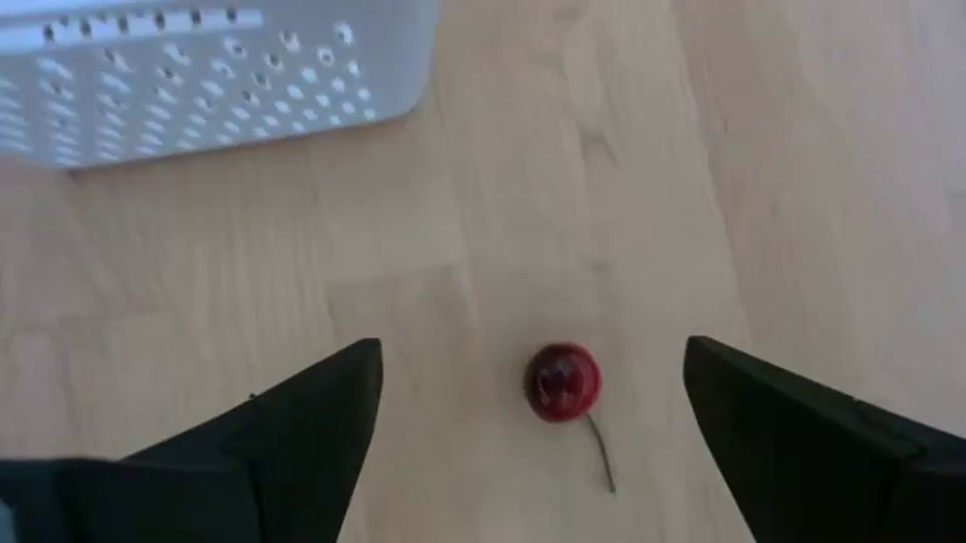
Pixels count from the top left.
With the gripper as reference, the dark red ball sits to the right.
The depth of the dark red ball is 144 mm.
On the wrist cam picture, the dark red ball is away from where the fingers aim, vertically, by 25 mm down.
